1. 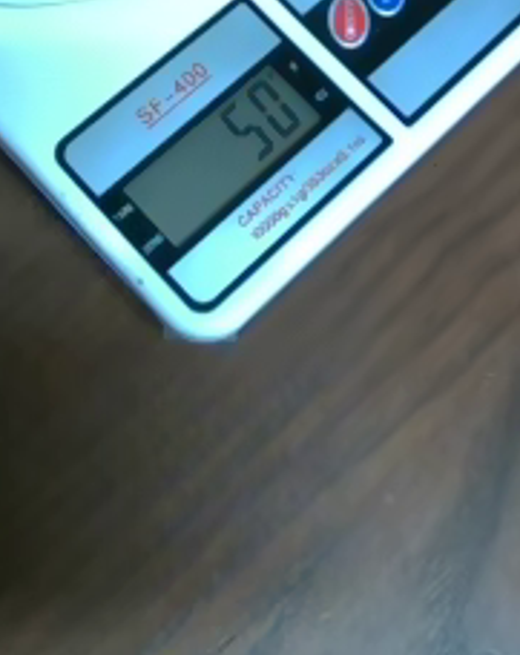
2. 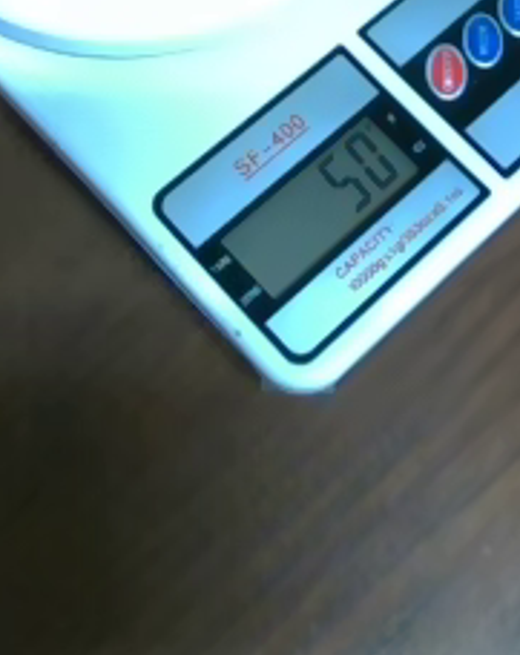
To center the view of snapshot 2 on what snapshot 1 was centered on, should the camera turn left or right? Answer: right
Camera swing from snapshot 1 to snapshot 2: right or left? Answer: left
